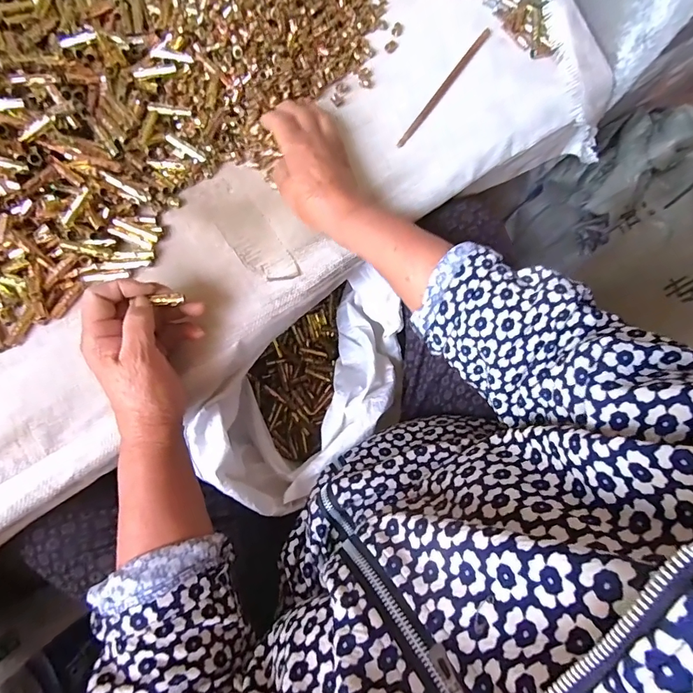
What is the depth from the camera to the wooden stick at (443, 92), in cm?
43.0
